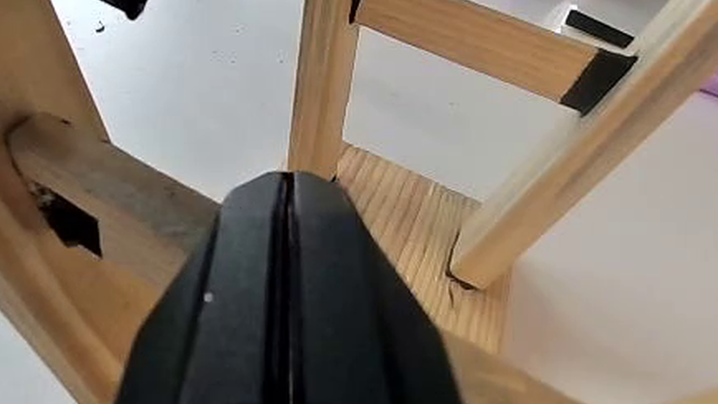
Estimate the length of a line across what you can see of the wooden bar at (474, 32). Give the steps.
Actual span ≈ 2.4 cm
Opposite edges: (463, 64), (484, 7)
Apparent span = √((484 - 463)² + (64 - 7)²) = 61 px
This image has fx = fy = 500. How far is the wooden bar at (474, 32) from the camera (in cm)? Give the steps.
Depth = focal length × actual span / apparent span = 500 × 2.4 / 61 = 19.7 cm
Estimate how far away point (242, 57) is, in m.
0.416
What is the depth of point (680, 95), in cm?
18.2
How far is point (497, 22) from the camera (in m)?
0.204
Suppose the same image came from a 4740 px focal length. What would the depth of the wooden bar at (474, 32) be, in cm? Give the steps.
Depth = focal length × actual span / apparent span = 4740 × 2.4 / 61 = 186.5 cm
